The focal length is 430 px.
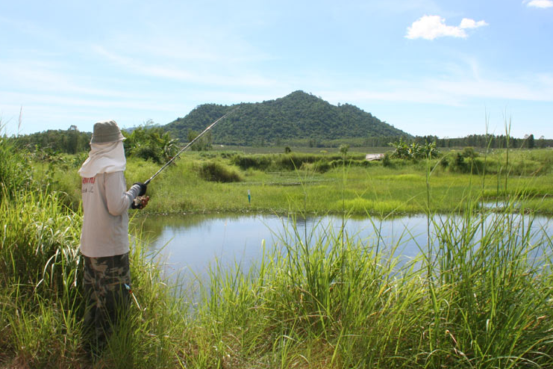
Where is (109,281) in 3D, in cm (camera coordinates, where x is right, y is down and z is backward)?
(-92, 53, -244)

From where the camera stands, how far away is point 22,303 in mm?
2822

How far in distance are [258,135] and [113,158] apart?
4966cm

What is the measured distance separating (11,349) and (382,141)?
5056cm

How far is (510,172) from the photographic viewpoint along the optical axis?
2.63 metres

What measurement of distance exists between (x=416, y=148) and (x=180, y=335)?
2937cm

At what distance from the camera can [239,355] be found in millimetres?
2273

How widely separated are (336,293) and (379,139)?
50705 millimetres

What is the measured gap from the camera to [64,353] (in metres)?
2.46

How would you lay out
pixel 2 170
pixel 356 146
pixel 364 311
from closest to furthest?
pixel 364 311 < pixel 2 170 < pixel 356 146

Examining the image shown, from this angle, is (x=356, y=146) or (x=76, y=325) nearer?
(x=76, y=325)

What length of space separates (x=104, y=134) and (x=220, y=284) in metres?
1.33

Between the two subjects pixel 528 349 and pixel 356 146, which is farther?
pixel 356 146

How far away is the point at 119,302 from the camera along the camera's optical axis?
2.49 meters

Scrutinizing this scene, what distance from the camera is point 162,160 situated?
63.0 feet

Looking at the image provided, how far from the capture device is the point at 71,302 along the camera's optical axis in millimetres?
2837

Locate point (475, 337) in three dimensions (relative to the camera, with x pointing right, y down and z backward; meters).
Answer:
(0.89, 0.68, -1.95)

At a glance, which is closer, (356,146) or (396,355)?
(396,355)

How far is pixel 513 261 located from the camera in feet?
6.68

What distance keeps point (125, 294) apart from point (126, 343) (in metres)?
0.27

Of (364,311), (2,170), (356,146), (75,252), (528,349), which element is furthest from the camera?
(356,146)

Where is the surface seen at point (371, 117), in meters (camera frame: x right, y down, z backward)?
(15.85, -11.19, -72.07)

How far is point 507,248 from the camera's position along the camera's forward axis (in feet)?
6.77
